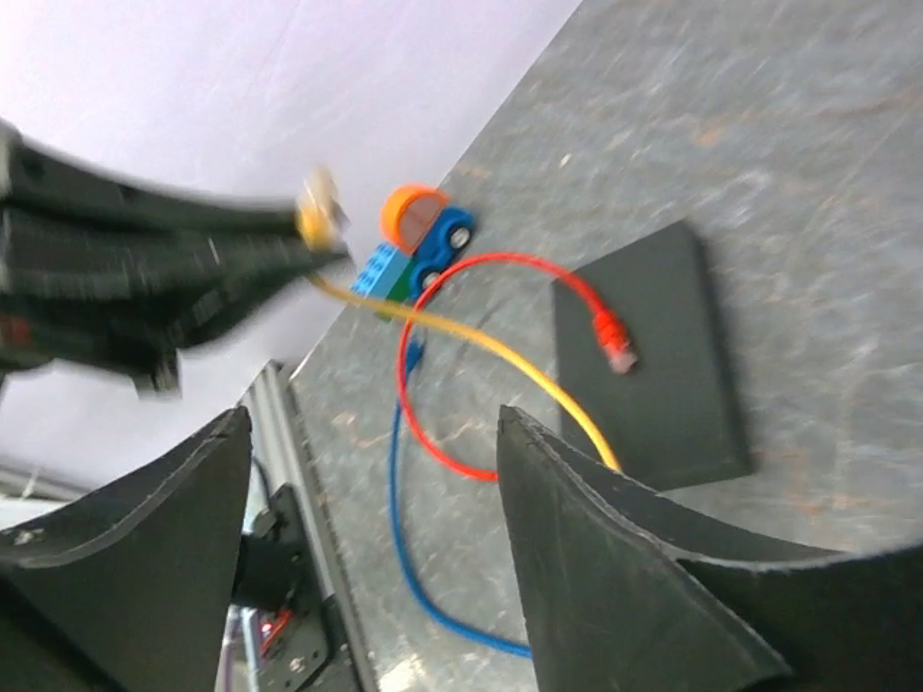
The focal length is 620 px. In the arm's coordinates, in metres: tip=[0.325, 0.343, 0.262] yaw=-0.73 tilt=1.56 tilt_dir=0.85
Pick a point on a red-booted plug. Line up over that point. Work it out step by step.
Red-booted plug: pixel (609, 330)
Spot straight below the gripper: (773, 619)
Error right in the picture ≈ -0.019 m
Error up in the picture ≈ 0.164 m
Picture right, in the arm's axes = (cos(yaw), sin(yaw)) = (cos(-0.73), sin(-0.73)) = (0.745, -0.667)
Picture up, in the arm's axes = (-sin(yaw), cos(yaw)) = (0.667, 0.745)
Move = error right × picture right + error up × picture up = -0.019 × (0.745, -0.667) + 0.164 × (0.667, 0.745) = (0.095, 0.135) m
Target = tip + move = (0.325, 0.343) + (0.095, 0.135) = (0.420, 0.478) m
Distance to move = √(0.095² + 0.135²) = 0.165 m
Already lined up (within 0.02 m)? 0.165 ≥ 0.02, so no
